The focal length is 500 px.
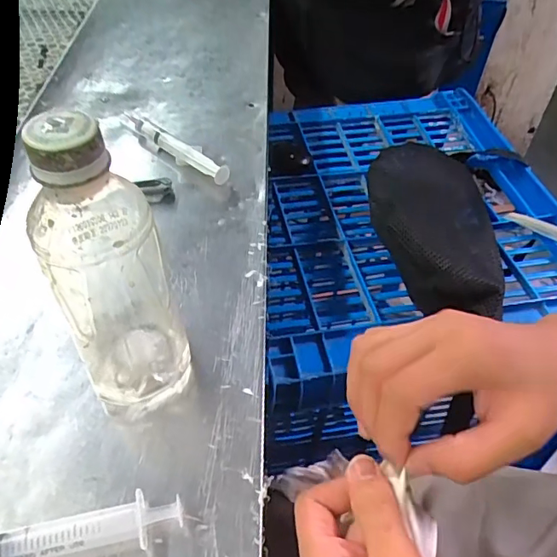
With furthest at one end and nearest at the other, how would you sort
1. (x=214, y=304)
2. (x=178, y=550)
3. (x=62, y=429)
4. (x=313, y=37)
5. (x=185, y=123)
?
(x=313, y=37)
(x=185, y=123)
(x=214, y=304)
(x=62, y=429)
(x=178, y=550)

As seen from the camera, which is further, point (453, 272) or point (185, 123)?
point (185, 123)

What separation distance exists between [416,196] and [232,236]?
223mm

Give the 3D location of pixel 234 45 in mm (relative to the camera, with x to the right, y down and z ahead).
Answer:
(-56, -297, 642)

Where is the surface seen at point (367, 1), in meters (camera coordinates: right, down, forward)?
(0.132, -0.410, 0.743)

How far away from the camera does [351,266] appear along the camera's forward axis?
53.9 cm

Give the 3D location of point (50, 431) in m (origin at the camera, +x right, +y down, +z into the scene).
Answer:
(-0.134, 0.090, 0.295)

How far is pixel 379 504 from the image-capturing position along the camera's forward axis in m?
0.249

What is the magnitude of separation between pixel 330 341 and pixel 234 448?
0.663 feet

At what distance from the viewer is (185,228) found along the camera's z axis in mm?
416

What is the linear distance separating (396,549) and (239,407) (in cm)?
11.8

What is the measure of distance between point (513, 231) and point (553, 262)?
0.183 feet

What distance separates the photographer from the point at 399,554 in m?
0.232

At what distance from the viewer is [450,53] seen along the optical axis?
784 millimetres

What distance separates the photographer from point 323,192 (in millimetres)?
623

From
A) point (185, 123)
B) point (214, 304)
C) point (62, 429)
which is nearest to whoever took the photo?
point (62, 429)

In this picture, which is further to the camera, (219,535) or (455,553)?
(455,553)

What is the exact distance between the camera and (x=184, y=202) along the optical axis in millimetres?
439

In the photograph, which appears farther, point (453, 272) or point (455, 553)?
point (453, 272)

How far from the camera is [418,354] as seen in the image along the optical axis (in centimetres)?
26.3

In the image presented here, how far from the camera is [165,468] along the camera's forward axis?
28.3 centimetres

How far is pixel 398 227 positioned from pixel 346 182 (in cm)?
17.8

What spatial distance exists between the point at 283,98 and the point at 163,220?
1.131 metres
